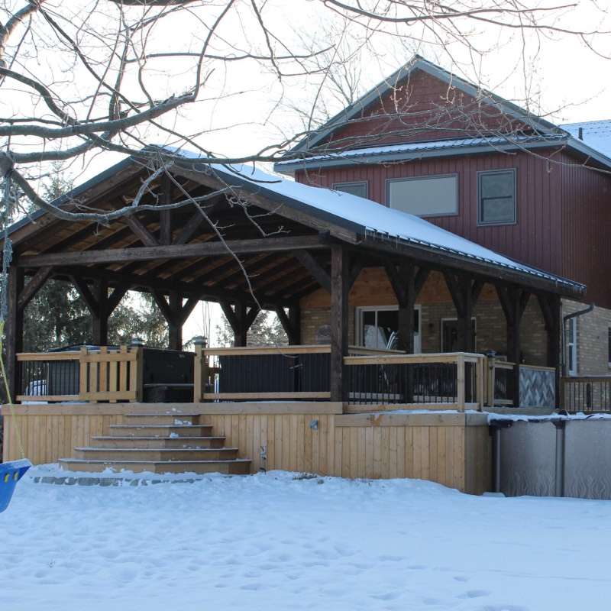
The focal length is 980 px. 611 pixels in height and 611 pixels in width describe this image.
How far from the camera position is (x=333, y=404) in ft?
46.5

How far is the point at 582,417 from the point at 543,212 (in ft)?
25.9

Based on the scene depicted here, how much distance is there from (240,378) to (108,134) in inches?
328

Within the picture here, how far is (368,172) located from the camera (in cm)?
2245

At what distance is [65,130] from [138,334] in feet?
82.9

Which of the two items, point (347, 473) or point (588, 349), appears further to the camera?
point (588, 349)

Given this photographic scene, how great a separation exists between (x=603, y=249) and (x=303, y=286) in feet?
23.3

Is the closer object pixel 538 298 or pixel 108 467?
pixel 108 467

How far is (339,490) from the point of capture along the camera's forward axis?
12.8 metres

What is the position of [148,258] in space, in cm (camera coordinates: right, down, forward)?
(-251, -75, 1560)

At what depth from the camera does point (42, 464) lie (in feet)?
51.8

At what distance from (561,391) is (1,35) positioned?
14.9 m

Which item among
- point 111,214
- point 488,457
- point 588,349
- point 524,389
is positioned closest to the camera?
point 111,214

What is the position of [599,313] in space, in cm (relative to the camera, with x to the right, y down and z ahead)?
(657, 18, 2186)

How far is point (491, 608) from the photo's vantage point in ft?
20.8

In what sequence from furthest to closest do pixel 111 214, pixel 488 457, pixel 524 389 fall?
pixel 524 389 > pixel 488 457 > pixel 111 214

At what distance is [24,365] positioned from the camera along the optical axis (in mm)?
16938

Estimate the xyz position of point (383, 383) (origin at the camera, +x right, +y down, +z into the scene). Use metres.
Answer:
(1.16, 1.16, 14.62)

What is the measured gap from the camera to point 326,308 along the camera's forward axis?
21922 millimetres

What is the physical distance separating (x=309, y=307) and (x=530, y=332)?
5.08 m

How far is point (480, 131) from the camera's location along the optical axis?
7.71m

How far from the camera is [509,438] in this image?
45.6 feet
